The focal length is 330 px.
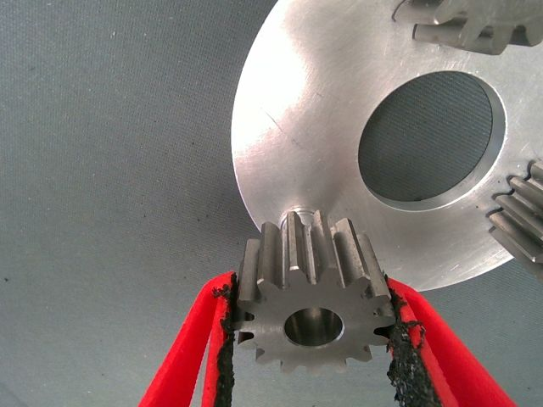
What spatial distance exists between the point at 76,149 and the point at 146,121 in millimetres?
29

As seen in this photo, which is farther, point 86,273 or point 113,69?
point 86,273

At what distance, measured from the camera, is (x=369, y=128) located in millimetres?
118

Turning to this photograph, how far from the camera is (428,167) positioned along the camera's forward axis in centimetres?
12.6

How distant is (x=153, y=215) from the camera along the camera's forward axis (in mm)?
135

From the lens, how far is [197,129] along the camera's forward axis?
0.12 meters

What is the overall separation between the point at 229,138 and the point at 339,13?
0.05 m

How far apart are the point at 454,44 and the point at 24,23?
12.3 centimetres

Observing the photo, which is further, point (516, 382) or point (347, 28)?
point (516, 382)

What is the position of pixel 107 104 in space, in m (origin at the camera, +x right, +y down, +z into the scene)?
(-0.058, -0.035, 0.112)

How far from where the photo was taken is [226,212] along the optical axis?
134 millimetres

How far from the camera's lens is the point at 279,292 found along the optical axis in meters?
0.08

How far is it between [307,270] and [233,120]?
59 millimetres

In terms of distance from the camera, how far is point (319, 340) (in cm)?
8.9

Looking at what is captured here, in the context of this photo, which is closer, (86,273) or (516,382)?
(86,273)

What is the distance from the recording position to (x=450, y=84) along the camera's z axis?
0.11 metres

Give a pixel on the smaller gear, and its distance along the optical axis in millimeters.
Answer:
[312, 293], 79 millimeters

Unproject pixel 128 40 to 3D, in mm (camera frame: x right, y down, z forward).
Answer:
(-47, -53, 103)
